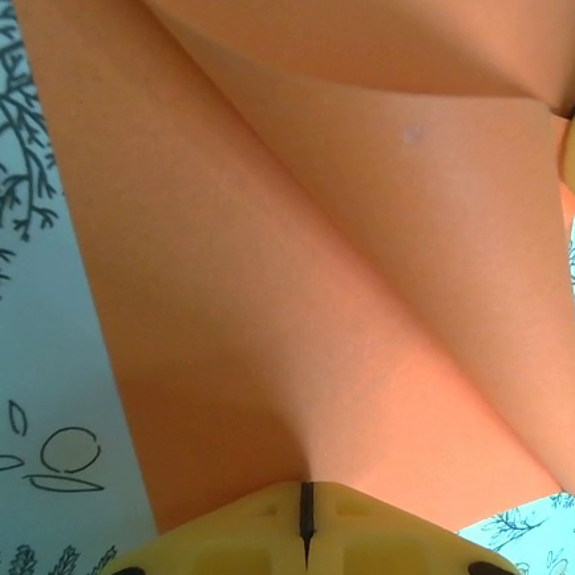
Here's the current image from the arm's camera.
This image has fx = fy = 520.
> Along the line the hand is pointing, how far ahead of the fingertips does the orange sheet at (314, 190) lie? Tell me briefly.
0.5 cm from the fingertips.
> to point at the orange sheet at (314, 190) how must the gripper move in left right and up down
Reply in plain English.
0.1 cm to the right and 5.6 cm up to line up with the orange sheet at (314, 190).
